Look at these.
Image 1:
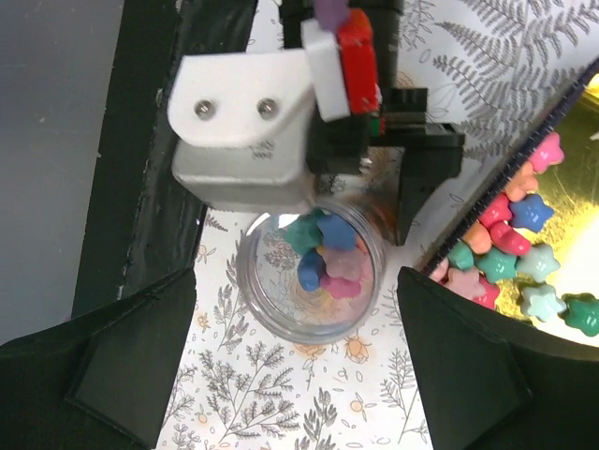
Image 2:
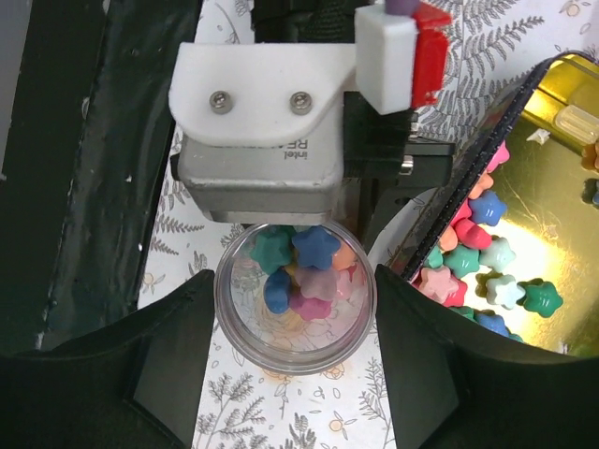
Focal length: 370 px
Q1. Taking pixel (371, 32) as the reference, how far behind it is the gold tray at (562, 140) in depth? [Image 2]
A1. 165 millimetres

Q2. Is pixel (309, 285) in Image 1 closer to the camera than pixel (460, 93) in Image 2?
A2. yep

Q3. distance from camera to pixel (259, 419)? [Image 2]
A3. 278 millimetres

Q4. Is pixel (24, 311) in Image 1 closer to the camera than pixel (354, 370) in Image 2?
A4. nope

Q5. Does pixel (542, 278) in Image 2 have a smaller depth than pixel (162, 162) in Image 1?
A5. yep

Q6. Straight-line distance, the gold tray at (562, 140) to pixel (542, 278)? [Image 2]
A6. 93 millimetres

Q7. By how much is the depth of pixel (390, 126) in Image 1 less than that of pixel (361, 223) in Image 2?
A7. 74 millimetres

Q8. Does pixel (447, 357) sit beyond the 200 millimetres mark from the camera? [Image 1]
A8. nope

